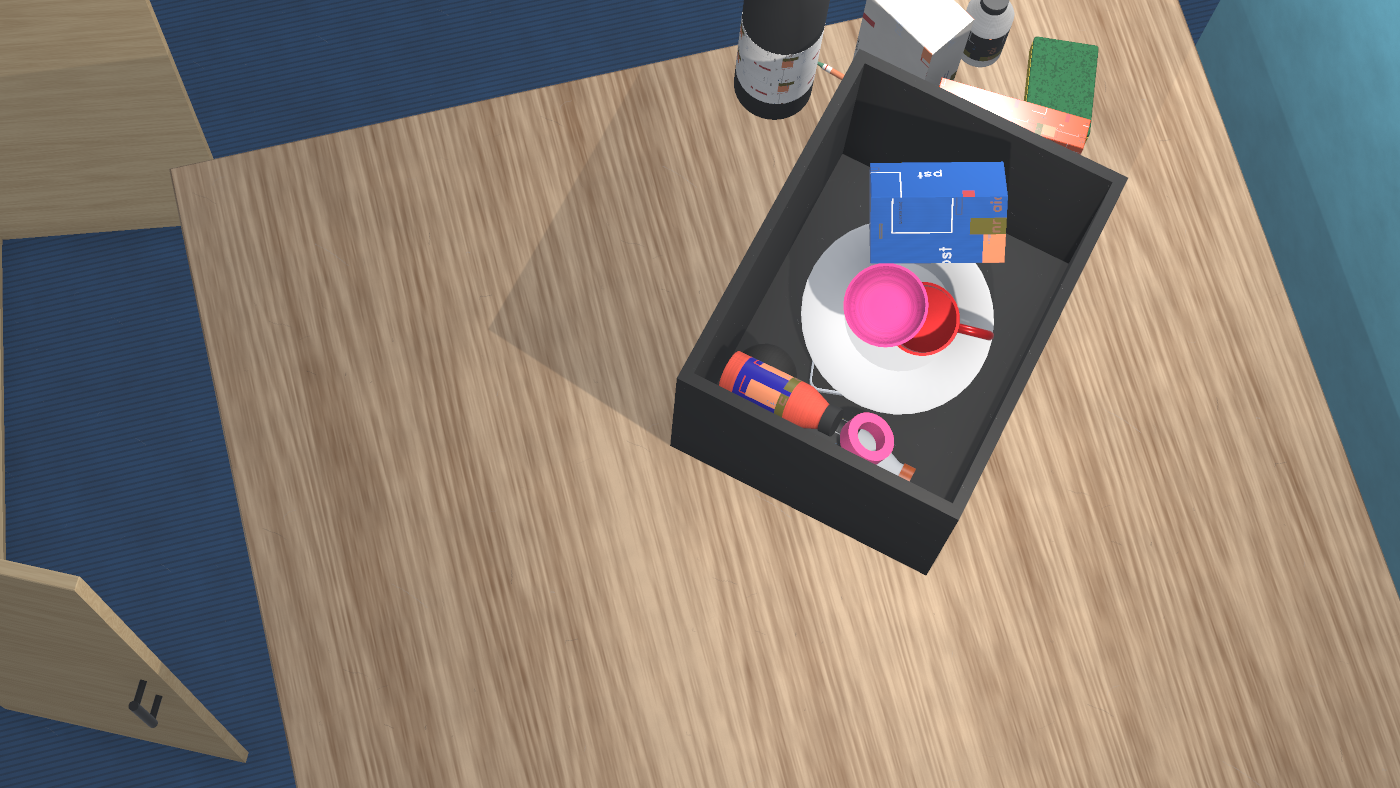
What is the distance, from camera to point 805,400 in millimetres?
2138

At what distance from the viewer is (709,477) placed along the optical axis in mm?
2285

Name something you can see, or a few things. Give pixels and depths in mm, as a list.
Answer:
- box (916,35): 2272 mm
- sponge (1062,76): 2418 mm

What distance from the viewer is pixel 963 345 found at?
2.27 meters

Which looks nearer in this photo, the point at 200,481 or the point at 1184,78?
the point at 1184,78

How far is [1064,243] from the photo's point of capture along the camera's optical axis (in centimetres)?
233.9

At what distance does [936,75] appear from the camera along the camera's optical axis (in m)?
2.34

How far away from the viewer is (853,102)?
2272 mm

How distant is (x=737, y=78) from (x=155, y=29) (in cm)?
70.2

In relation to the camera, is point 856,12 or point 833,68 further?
point 856,12

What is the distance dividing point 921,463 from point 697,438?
248mm

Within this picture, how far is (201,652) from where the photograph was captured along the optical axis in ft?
9.52

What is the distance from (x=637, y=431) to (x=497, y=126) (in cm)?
38.4

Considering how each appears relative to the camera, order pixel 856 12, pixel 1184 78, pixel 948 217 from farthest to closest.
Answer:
pixel 856 12 → pixel 1184 78 → pixel 948 217

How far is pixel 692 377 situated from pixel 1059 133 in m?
0.53

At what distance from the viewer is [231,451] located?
7.457ft

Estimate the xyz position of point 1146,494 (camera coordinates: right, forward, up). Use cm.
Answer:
(47.1, 230.0, -10.6)

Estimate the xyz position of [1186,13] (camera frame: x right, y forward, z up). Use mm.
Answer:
(730, 3268, 571)
